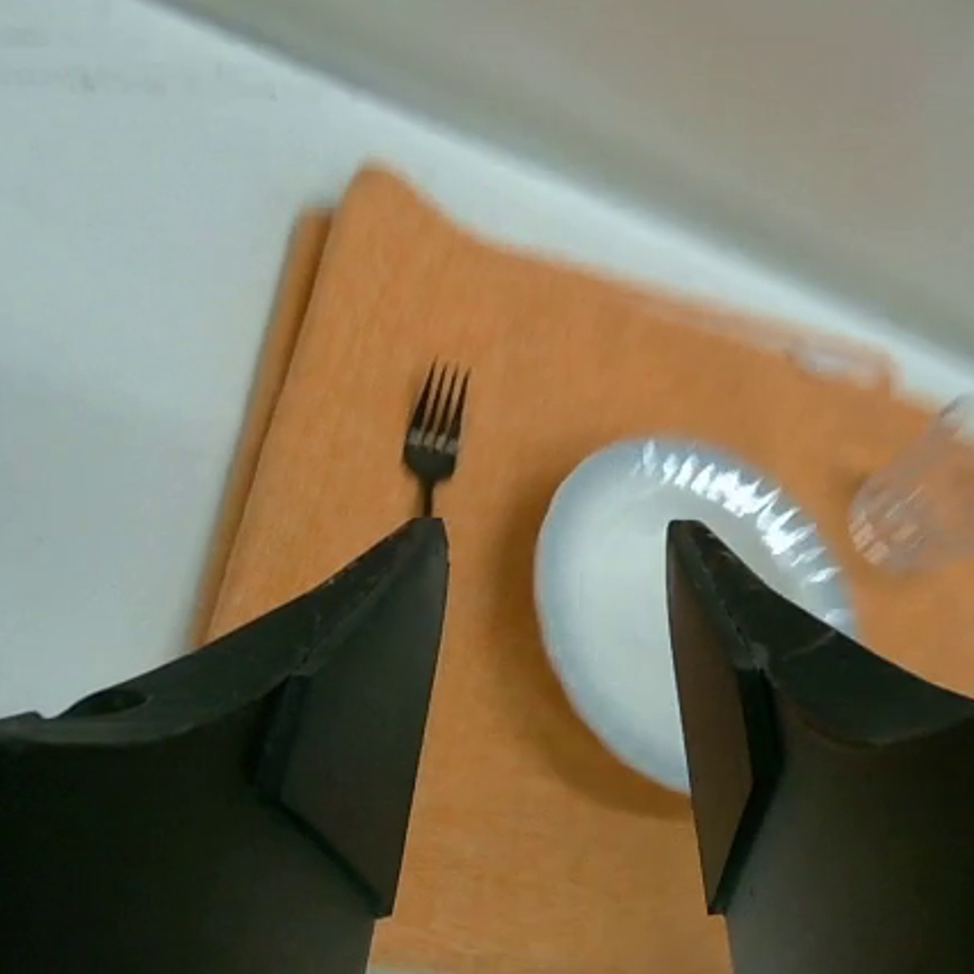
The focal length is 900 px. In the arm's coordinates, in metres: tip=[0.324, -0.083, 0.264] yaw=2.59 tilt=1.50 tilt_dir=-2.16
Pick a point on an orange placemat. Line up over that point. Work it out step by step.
Orange placemat: at (548, 861)
Spot straight below the gripper: (303, 821)
Error right in the picture ≈ 0.099 m
Error up in the picture ≈ -0.008 m
Picture right, in the arm's axes = (cos(yaw), sin(yaw)) = (cos(2.59), sin(2.59)) = (-0.852, 0.524)
Picture up, in the arm's axes = (-sin(yaw), cos(yaw)) = (-0.524, -0.852)
Move = error right * picture right + error up * picture up = 0.099 * (-0.852, 0.524) + (-0.008) * (-0.524, -0.852) = (-0.080, 0.059) m
New position = tip + move = (0.324, -0.083) + (-0.080, 0.059) = (0.244, -0.024) m
Distance to move = sqrt((-0.080)^2 + 0.059^2) = 0.099 m
Lined up already (within 0.02 m)? 0.099 >= 0.02, so no
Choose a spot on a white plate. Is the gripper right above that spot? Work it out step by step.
White plate: at (601, 546)
Spot straight below the gripper: (303, 821)
Error right in the picture ≈ 0.114 m
Error up in the picture ≈ 0.131 m
Picture right, in the arm's axes = (cos(yaw), sin(yaw)) = (cos(2.59), sin(2.59)) = (-0.852, 0.524)
Picture up, in the arm's axes = (-sin(yaw), cos(yaw)) = (-0.524, -0.852)
Move = error right * picture right + error up * picture up = 0.114 * (-0.852, 0.524) + 0.131 * (-0.524, -0.852) = (-0.166, -0.052) m
New position = tip + move = (0.324, -0.083) + (-0.166, -0.052) = (0.158, -0.135) m
Distance to move = sqrt((-0.166)^2 + (-0.052)^2) = 0.174 m
Lined up (within 0.02 m)? 0.174 >= 0.02, so no
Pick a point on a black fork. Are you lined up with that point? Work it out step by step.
Black fork: at (432, 439)
Spot straight below the gripper: (303, 821)
Error right in the picture ≈ 0.028 m
Error up in the picture ≈ 0.177 m
Picture right, in the arm's axes = (cos(yaw), sin(yaw)) = (cos(2.59), sin(2.59)) = (-0.852, 0.524)
Picture up, in the arm's axes = (-sin(yaw), cos(yaw)) = (-0.524, -0.852)
Move = error right * picture right + error up * picture up = 0.028 * (-0.852, 0.524) + 0.177 * (-0.524, -0.852) = (-0.117, -0.136) m
New position = tip + move = (0.324, -0.083) + (-0.117, -0.136) = (0.207, -0.219) m
Distance to move = sqrt((-0.117)^2 + (-0.136)^2) = 0.179 m
Lined up (within 0.02 m)? 0.179 >= 0.02, so no
